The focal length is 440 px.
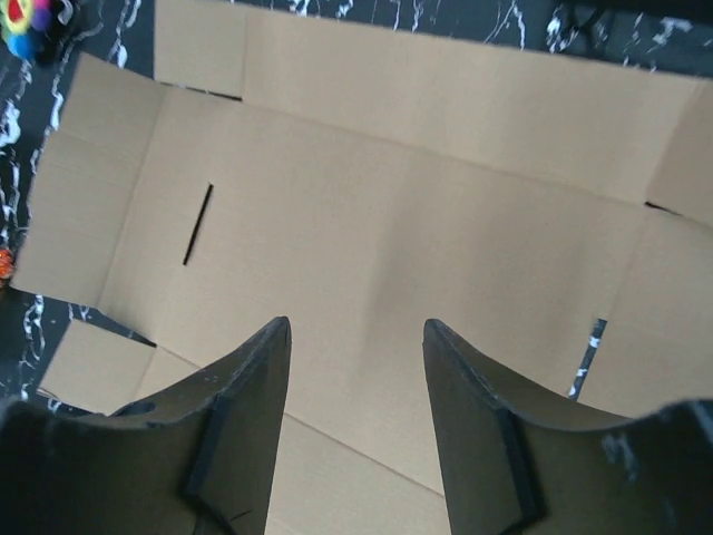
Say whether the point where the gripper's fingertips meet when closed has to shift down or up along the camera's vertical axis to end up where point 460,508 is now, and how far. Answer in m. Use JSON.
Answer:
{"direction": "down", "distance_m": 0.035}

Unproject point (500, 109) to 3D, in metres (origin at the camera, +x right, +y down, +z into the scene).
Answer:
(0.078, -0.091, 0.243)

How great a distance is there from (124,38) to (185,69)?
0.085 meters

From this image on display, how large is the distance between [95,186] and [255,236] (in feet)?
0.472

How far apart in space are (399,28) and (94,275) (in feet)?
0.922

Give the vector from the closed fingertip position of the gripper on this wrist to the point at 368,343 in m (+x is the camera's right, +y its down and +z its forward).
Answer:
(0.006, 0.023, 0.108)

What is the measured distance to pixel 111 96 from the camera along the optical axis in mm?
325

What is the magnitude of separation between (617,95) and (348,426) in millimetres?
233

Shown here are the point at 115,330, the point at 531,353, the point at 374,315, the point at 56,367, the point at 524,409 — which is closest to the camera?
the point at 524,409

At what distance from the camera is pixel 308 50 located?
0.287 m

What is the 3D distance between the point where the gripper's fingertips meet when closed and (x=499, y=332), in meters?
0.114

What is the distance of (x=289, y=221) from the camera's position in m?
0.281

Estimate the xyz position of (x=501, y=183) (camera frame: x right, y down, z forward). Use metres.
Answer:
(0.078, -0.049, 0.240)

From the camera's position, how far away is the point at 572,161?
0.751 feet

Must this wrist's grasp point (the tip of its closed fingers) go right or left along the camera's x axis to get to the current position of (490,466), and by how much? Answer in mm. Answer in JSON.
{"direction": "right", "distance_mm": 25}

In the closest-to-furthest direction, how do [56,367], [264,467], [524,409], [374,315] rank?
1. [524,409]
2. [264,467]
3. [374,315]
4. [56,367]

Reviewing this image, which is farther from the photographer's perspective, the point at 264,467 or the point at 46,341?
the point at 46,341

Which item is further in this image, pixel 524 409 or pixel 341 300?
pixel 341 300

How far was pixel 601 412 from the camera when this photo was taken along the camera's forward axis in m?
0.072

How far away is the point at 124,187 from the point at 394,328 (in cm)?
23.4

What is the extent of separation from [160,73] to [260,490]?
0.302 metres

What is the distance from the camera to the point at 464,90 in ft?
0.823

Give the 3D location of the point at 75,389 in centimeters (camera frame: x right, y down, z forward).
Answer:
(-19.7, 8.1, 29.7)

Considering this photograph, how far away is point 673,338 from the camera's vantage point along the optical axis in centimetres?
20.8

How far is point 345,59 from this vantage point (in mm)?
277

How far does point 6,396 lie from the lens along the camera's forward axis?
0.356 metres

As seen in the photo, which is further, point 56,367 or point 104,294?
point 104,294
